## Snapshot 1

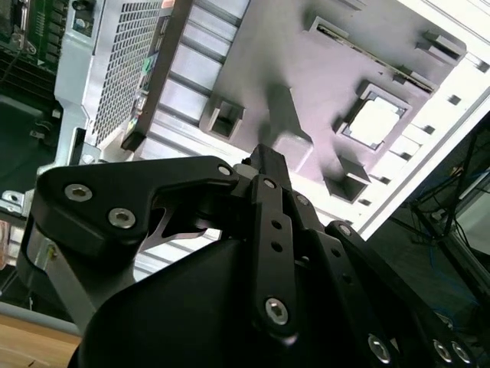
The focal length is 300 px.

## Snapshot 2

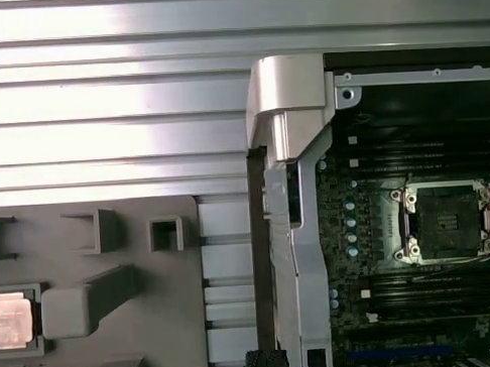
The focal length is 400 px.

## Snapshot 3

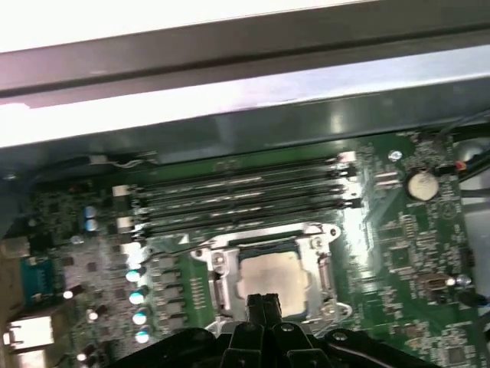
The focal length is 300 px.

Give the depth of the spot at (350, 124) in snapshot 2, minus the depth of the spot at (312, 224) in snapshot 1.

24.3 cm.

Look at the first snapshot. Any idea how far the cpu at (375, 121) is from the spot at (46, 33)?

35.1 cm.

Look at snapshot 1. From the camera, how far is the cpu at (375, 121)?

33.1 cm.

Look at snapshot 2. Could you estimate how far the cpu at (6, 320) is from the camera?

34.4 cm.

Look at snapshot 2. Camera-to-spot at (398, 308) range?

35.5 cm.

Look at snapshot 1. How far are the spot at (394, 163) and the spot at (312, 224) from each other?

31.5 cm.

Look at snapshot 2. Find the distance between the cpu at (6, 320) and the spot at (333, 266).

29.6 cm.

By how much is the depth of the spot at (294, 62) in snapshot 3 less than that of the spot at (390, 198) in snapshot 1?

34.6 cm.

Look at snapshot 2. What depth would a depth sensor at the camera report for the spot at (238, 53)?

39.5 cm.

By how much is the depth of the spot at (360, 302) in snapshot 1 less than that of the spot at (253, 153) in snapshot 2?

27.2 cm.

